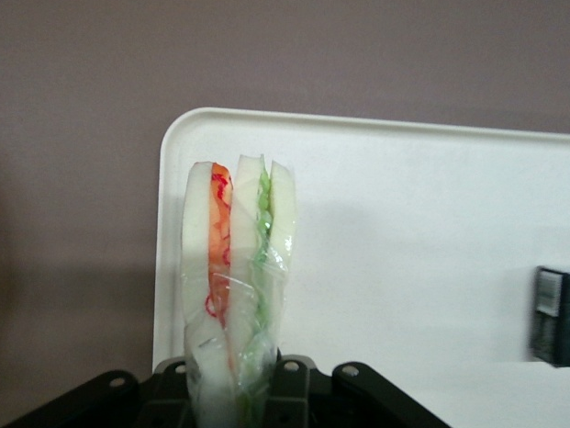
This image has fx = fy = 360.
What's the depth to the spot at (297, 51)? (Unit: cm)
Estimated at 27.1 centimeters.
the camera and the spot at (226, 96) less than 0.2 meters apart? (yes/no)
no
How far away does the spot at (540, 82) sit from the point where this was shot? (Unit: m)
The spot at (540, 82) sits about 0.285 meters away.
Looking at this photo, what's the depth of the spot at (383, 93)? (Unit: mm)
Its depth is about 276 millimeters.
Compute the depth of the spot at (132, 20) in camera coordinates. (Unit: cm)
Around 26.1 centimeters.
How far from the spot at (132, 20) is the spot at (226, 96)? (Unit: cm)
Approximately 8.7 centimeters.
